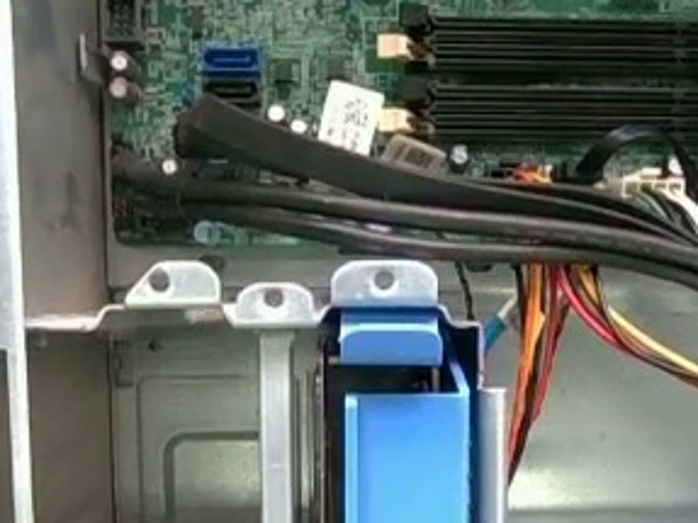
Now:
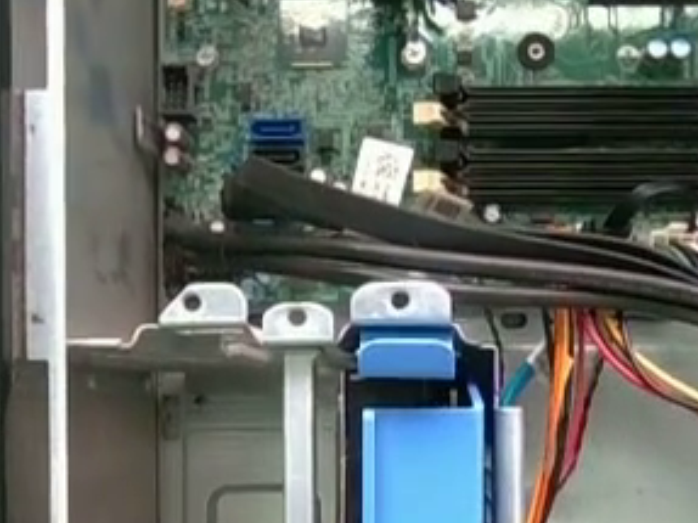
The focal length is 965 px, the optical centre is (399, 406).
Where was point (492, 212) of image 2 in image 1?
[460, 153]
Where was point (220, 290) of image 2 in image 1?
[190, 269]
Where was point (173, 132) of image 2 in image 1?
[120, 61]
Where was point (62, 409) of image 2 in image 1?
[23, 402]
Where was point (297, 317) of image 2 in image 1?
[274, 298]
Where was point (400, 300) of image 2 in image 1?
[383, 280]
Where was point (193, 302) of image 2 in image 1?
[161, 282]
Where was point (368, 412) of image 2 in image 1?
[350, 398]
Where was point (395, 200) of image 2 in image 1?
[364, 150]
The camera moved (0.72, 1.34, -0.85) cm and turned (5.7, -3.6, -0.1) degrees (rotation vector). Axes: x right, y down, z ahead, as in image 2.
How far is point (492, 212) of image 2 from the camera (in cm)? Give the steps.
In image 1: (460, 153)
Lens distortion: small
Corrected for the turn = (460, 153) rotated by (-5.7, 3.6, 0.1) degrees = (520, 252)
Shift in y = 252 − 212 = 40 px
Pixels from centre = 252 − 406 = -154 px
Depth = (focal length × move down − pixels from centre × move ahead) / shift = (965 × 1.34 − (-154) × (-0.85)) / 40 = (1293.1 − 130.9) / 40 = 1162.2 / 40 = 29.1 cm
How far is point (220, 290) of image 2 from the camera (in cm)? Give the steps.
In image 1: (190, 269)
Lens distortion: small
Corrected for the turn = (190, 269) rotated by (-5.7, 3.6, 0.1) degrees = (254, 367)
Shift in y = 367 − 290 = 77 px
Pixels from centre = 367 − 406 = -39 px
Depth = (focal length × move down − pixels from centre × move ahead) / shift = (965 × 1.34 − (-39) × (-0.85)) / 77 = (1293.1 − 33.15) / 77 = 1259.95 / 77 = 16.4 cm
